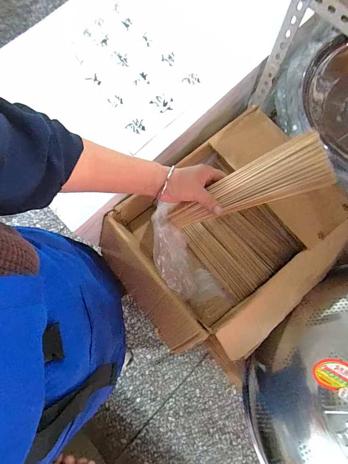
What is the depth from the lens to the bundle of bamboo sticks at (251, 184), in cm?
45.0
